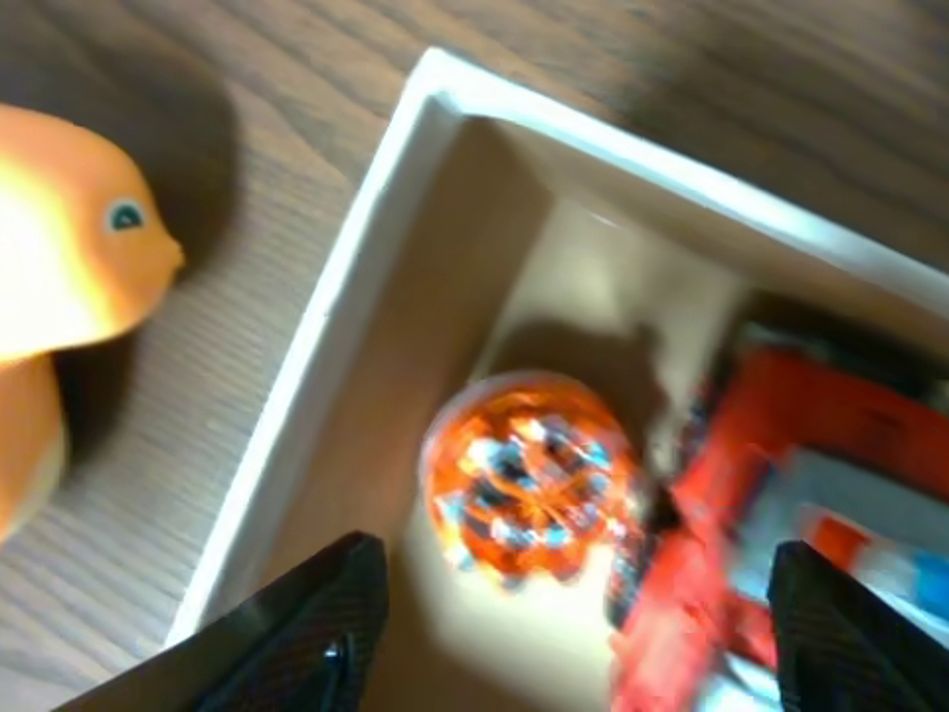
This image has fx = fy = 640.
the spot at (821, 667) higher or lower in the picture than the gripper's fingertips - lower
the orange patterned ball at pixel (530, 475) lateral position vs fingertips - 1.1 cm to the left
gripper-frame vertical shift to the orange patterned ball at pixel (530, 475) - 2.1 cm down
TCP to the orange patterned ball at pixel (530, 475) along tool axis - 5.8 cm
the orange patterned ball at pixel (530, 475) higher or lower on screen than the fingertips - higher
